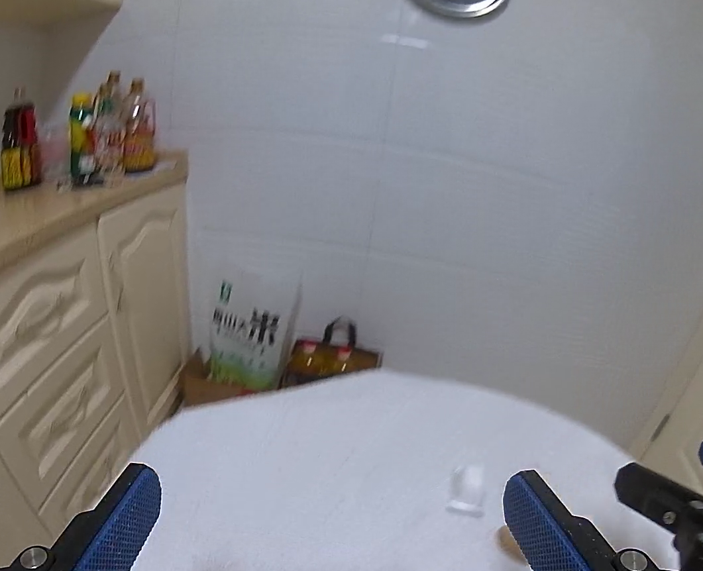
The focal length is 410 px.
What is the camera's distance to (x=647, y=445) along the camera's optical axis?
3.301ft

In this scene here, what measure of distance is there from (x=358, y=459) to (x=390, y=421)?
2.67 inches

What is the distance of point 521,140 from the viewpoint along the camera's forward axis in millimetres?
957

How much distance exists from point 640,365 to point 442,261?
26.50 inches

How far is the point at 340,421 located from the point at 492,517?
0.173 meters

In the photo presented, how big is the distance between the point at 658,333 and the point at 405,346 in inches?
30.71

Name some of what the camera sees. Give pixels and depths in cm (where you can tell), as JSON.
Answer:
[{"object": "wrapper", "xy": [466, 489], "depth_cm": 32.0}, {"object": "tan scrap", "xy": [509, 542]}]

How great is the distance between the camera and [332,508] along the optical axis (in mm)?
286

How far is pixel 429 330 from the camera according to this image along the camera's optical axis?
3.848 feet

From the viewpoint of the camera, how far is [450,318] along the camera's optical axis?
1.144 metres

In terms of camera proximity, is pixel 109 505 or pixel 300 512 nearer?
pixel 109 505

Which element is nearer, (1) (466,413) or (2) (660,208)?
(1) (466,413)

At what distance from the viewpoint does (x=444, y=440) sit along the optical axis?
38.1 centimetres

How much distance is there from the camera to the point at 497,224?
1.034 m

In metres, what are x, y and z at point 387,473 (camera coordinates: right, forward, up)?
(0.033, 0.331, -0.162)

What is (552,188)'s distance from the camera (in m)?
0.962

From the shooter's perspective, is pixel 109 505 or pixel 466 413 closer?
pixel 109 505

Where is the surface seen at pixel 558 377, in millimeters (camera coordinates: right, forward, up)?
(612, 1074, -249)
